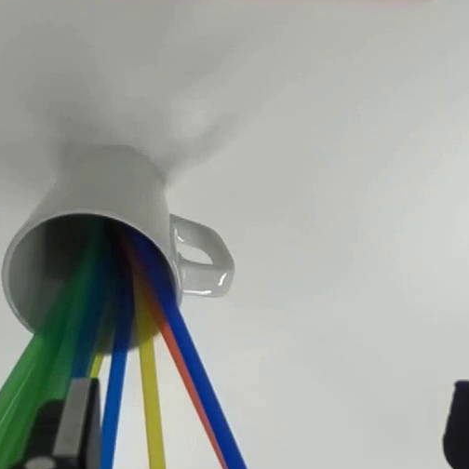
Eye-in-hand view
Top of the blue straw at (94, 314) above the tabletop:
13.4 cm.
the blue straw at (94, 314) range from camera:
32.5 cm.
